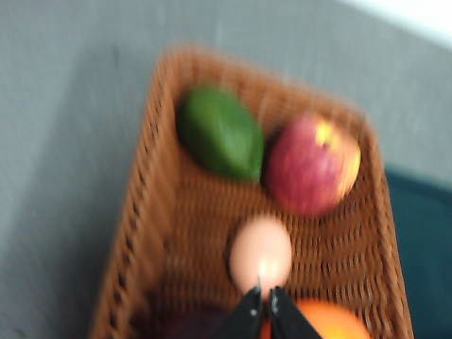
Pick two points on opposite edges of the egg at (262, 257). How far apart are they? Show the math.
True size ≈ 4.3 cm
Endpoints: (230, 257), (291, 257)
Size in the image = 291 - 230 = 61 px
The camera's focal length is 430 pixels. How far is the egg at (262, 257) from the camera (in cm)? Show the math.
Depth = focal length × true size / size in the image = 430 × 4.3 / 61 = 30.3 cm
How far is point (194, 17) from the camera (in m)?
0.457
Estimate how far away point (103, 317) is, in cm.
21.1
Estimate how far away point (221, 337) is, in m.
0.095
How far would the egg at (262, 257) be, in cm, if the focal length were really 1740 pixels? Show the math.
Depth = focal length × true size / size in the image = 1740 × 4.3 / 61 = 122.7 cm
